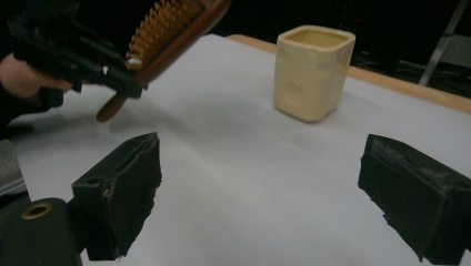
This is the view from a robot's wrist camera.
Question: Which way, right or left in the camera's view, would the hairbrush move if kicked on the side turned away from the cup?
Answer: right

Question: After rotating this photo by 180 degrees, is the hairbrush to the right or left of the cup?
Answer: right

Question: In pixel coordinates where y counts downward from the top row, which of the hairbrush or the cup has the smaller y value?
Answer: the hairbrush

